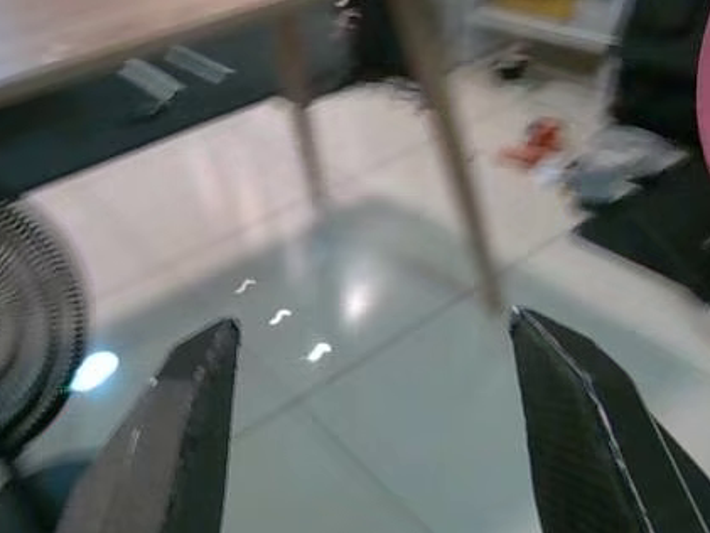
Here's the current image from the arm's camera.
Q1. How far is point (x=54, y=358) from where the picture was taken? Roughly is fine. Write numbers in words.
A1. seventy-four centimetres

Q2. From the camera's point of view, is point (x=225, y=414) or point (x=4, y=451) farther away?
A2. point (x=4, y=451)

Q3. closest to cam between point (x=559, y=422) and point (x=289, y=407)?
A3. point (x=559, y=422)

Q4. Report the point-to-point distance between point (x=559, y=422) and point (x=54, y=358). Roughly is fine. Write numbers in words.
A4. seventy-four centimetres

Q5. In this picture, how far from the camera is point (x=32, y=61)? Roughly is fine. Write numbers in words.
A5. sixty-one centimetres

